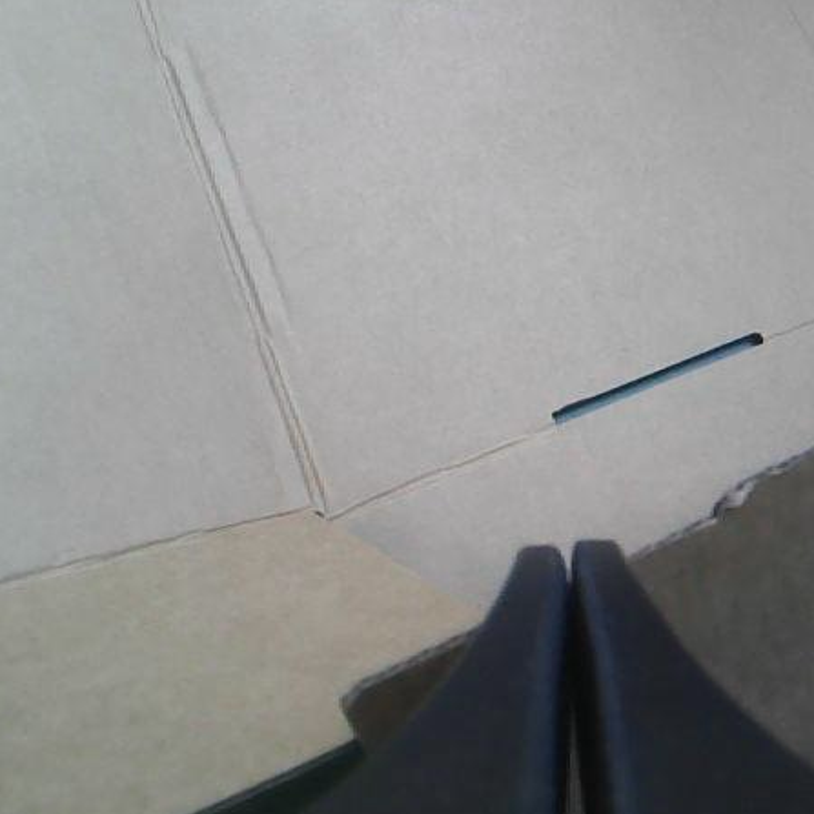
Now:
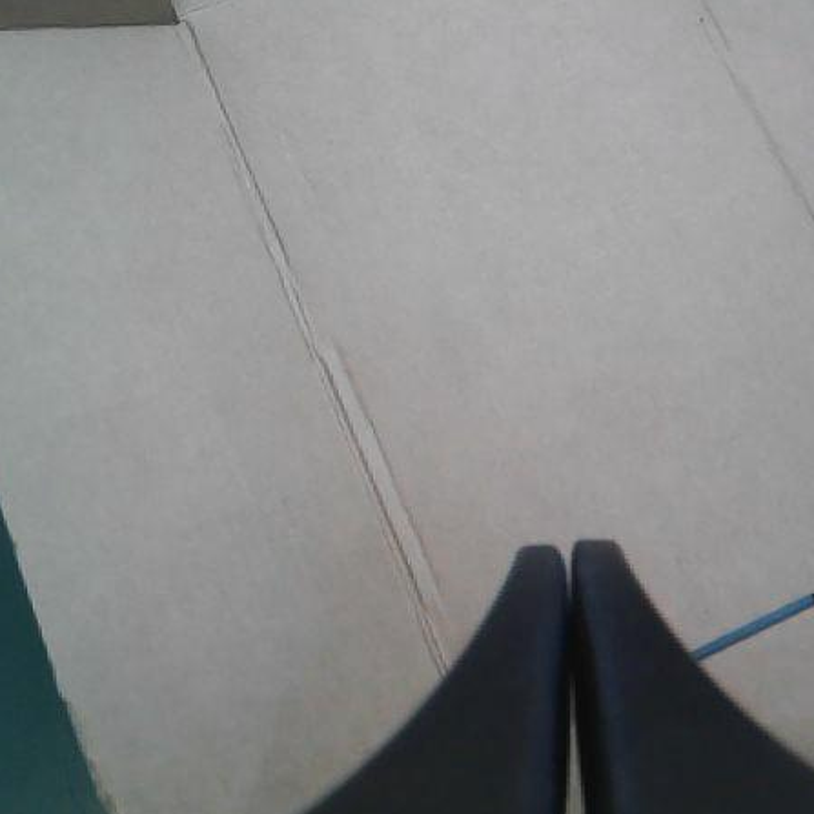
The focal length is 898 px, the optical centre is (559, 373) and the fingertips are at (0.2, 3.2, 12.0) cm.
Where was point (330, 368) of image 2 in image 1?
[177, 69]
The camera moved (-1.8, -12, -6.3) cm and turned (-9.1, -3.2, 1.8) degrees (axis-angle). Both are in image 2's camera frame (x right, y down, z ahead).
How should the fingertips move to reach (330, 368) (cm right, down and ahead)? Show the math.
In image 1: (177, 69)
Lens distortion: small
With the camera's turn undone = (177, 69) rotated by (9.1, 3.2, -1.8) degrees = (199, -79)
Disparity in y = -79 - 368 = -447 px
Pixels from centre = -79 - 373 = -452 px
Depth = (focal length × move down - pixels from centre × move ahead) / disparity = (898 × (-12) - (-452) × (-6.3)) / (-447) = (-10776 - 2847.6) / (-447) = -13623.6 / (-447) = 30.5 cm
Right of the camera = (x - centre x) × depth / focal length = (330 - 559) × 30.5 / 898 = -7.8 cm
Down from the camera = (y - centre y) × depth / focal length = (368 - 373) × 30.5 / 898 = -0.2 cm
From the fingertips = (right, down, depth) - fingertips = (-7.8, -0.2, 30.5) - (0.2, 3.2, 12.0) = (-8.0, -3.4, 18.5) cm
Is that point where the fingertips would close? no
